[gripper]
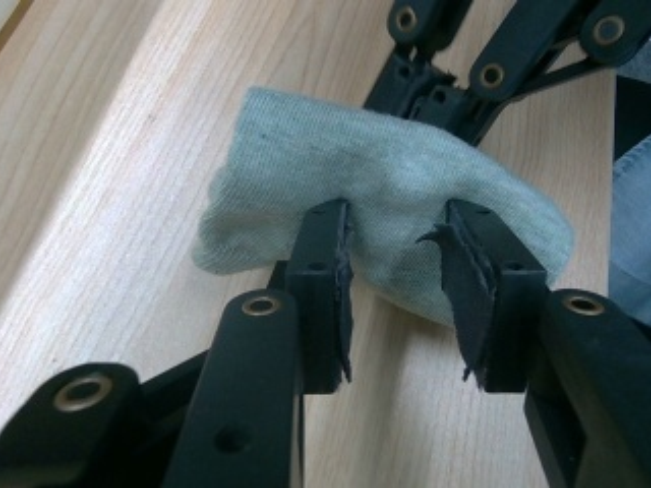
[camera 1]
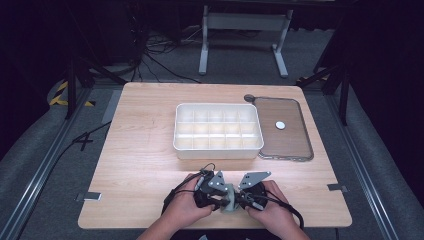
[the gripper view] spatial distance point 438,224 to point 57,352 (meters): 0.110
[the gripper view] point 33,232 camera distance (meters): 0.141
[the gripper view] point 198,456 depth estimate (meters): 0.048
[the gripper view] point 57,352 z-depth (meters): 0.129
